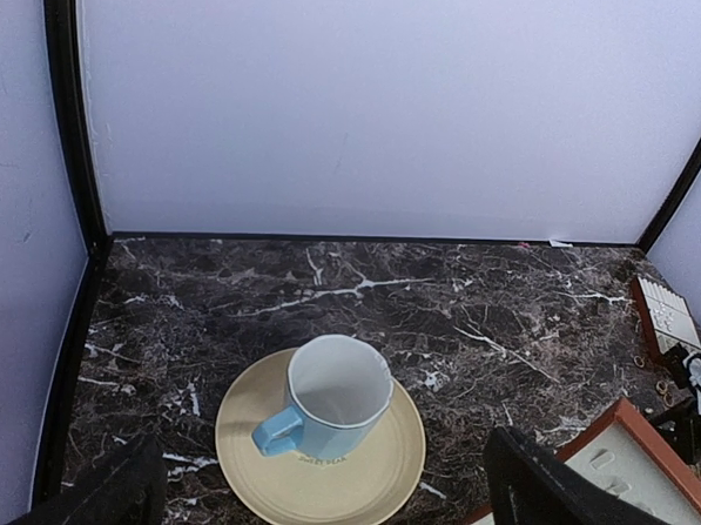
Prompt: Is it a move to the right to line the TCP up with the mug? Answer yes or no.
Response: Yes.

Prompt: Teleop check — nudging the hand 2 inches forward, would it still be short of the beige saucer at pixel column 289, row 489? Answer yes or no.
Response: Yes.

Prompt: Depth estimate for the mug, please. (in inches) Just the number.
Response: 13.5

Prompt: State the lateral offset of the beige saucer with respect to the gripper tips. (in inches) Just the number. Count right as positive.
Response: -1.1

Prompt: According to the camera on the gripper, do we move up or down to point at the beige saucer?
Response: down

